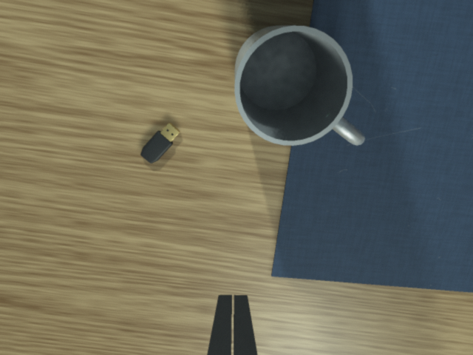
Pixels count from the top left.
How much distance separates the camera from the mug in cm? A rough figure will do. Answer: ~32 cm
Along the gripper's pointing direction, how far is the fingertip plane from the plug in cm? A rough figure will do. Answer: ~21 cm
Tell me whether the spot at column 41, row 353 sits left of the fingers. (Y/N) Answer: Y
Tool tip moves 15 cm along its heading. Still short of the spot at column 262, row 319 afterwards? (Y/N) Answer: Y
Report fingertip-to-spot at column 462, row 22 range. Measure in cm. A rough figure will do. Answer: ~30 cm
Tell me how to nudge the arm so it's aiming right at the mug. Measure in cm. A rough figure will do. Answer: Right by 5 cm; up by 4 cm
